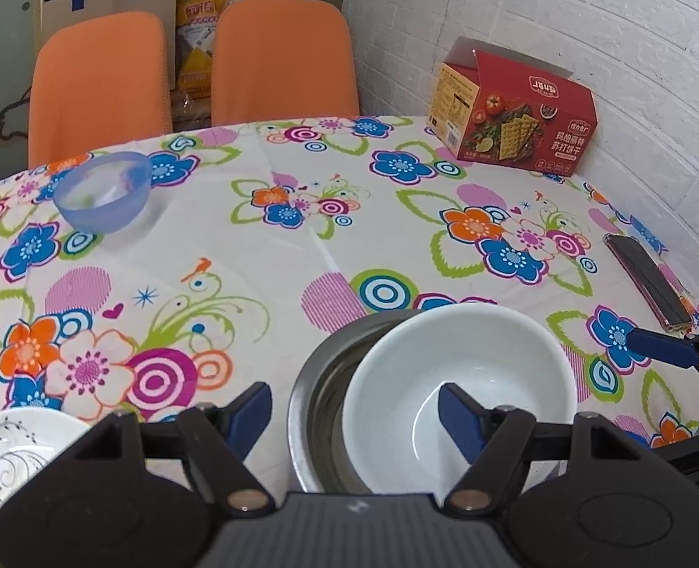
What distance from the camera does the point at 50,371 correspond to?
0.638ft

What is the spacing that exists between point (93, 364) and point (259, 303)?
12.8 cm

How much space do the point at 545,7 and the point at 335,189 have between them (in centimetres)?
55.0

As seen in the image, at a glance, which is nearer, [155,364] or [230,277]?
[155,364]

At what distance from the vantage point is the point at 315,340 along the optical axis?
0.824ft

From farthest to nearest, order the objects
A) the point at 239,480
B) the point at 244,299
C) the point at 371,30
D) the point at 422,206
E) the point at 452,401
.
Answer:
the point at 371,30
the point at 422,206
the point at 244,299
the point at 452,401
the point at 239,480

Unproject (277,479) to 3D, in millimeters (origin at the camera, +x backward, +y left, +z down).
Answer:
(-182, 40, 105)

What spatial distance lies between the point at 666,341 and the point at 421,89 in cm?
86.6

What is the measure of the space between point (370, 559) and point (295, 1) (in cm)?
102.0

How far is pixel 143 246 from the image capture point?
11.31 inches

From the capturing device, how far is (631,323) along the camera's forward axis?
312 mm

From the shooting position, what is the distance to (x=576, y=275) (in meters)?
0.349

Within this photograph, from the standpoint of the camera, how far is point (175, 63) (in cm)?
93.1

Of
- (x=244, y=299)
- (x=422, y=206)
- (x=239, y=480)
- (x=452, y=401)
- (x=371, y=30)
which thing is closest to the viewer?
(x=239, y=480)

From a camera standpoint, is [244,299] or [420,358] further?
[244,299]

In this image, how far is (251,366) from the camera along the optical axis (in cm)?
22.9

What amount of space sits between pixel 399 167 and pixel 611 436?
1.332 feet

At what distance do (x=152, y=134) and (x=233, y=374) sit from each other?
0.713 m

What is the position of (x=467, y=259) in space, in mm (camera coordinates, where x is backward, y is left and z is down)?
(-335, -108, -23)

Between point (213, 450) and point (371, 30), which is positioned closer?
point (213, 450)

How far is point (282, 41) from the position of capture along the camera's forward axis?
0.768 meters

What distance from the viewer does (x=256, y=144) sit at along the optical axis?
0.429m

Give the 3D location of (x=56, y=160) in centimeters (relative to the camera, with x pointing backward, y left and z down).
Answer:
(-64.2, 67.5, -29.0)
